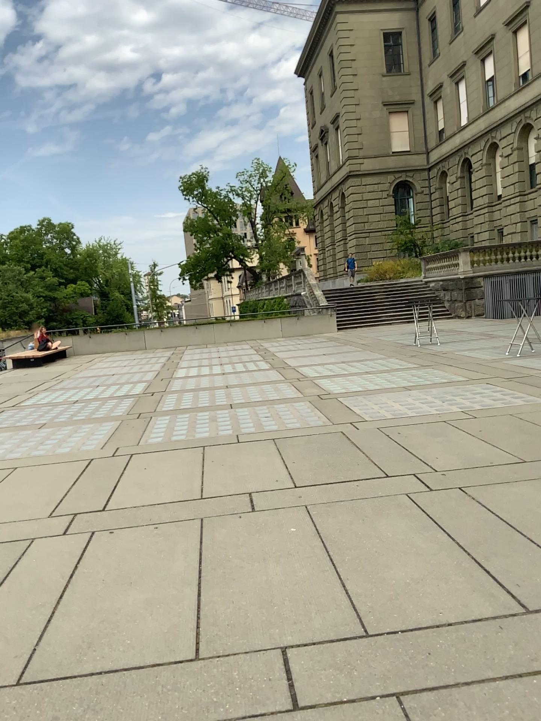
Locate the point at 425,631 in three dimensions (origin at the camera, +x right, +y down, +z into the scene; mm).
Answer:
(668, 1184, 2602)

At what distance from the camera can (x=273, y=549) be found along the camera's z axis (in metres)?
3.57

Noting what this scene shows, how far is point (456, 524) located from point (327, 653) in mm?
1546

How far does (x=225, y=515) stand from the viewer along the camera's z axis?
4.20 m

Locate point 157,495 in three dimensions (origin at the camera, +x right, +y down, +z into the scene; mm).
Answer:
(-900, 1086, 4738)

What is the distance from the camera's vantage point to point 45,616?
9.80 feet

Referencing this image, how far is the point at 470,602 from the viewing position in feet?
9.19

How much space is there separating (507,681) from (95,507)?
10.6ft

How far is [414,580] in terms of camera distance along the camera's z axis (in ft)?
10.0

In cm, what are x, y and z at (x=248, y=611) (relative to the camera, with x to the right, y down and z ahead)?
(-11, 122, 289)

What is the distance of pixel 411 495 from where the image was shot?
427 centimetres

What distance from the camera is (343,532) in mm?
3734

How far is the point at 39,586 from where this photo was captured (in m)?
3.33

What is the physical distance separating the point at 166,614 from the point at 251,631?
18.4 inches

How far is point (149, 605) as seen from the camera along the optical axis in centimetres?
302
